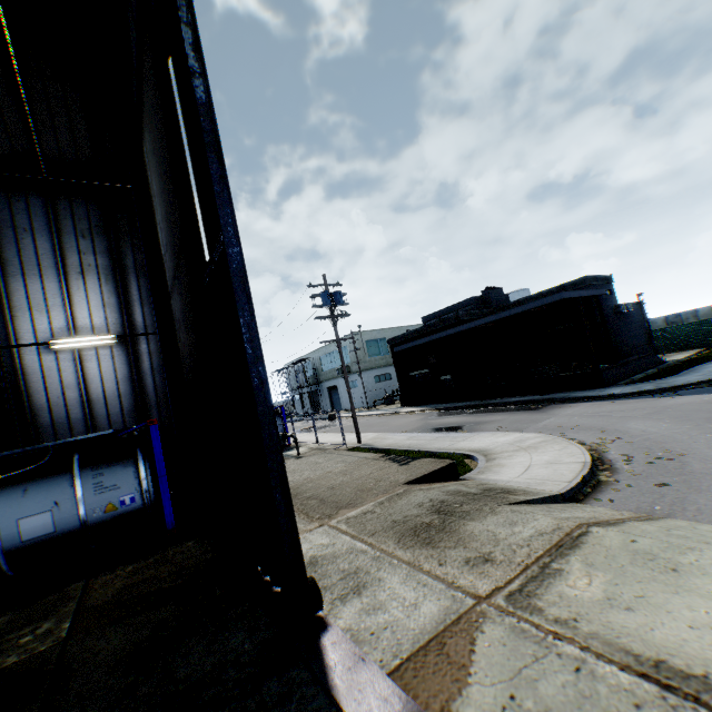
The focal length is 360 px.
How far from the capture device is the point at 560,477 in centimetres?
863

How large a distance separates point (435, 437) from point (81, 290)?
15.0 metres

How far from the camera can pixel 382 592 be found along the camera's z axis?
4723mm

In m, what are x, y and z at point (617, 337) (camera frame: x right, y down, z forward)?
(18.40, -1.29, 25.00)

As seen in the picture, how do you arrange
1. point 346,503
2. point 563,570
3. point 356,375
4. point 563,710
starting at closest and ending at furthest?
point 563,710, point 563,570, point 346,503, point 356,375

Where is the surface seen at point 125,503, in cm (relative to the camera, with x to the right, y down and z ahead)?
(-582, 371, 897)

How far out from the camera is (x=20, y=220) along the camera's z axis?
1059cm

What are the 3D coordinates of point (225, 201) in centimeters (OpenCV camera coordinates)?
(-173, -204, 471)

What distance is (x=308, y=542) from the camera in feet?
22.5

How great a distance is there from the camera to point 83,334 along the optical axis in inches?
453

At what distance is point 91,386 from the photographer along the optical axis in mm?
11688

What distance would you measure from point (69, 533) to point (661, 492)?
13.1 m

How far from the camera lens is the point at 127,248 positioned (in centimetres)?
1205

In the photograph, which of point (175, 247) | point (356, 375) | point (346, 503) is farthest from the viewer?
point (356, 375)

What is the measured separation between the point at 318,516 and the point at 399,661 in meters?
4.86

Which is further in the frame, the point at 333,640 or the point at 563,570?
the point at 563,570

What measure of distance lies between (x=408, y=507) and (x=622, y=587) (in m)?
4.11

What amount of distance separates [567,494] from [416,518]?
144 inches

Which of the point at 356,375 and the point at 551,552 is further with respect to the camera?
the point at 356,375

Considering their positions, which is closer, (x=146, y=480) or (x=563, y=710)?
(x=563, y=710)

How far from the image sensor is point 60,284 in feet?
36.6

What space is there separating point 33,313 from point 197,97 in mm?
10013

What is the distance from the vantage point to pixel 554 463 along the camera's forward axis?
9.74 meters
